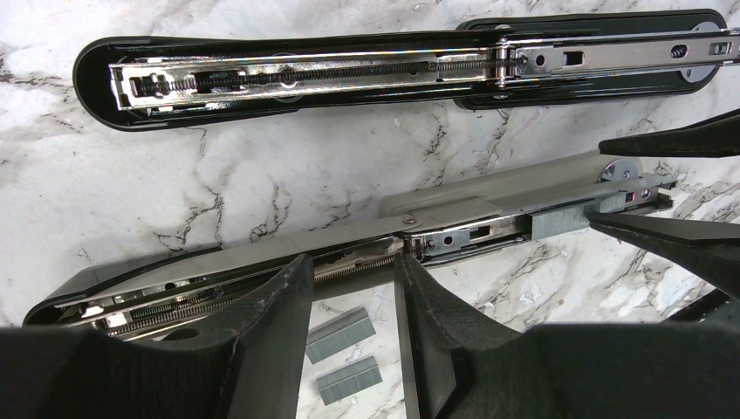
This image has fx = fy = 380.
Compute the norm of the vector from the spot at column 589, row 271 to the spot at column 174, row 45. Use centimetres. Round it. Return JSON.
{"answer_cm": 25}
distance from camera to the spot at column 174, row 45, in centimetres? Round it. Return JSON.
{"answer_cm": 11}
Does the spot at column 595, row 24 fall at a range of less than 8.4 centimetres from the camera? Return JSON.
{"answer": false}
